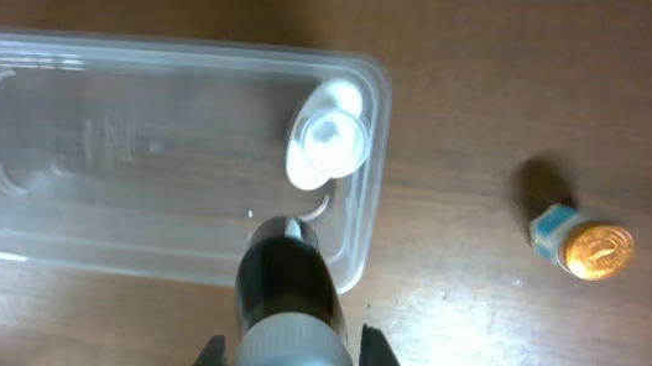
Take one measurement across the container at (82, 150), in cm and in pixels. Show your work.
Real size ≈ 19.4 cm
Edge pixels: (123, 272), (135, 41)
Size in pixels = √((135 − 123)² + (272 − 41)²) = 231 px
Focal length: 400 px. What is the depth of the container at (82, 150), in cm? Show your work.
Distance from the camera = focal length × real size ÷ size in pixels = 400 × 19.4 ÷ 231 = 33.6 cm
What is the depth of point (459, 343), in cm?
34.8
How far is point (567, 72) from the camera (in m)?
0.284
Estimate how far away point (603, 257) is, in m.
0.263
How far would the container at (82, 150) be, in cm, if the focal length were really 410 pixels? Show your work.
Distance from the camera = focal length × real size ÷ size in pixels = 410 × 19.4 ÷ 231 = 34.4 cm
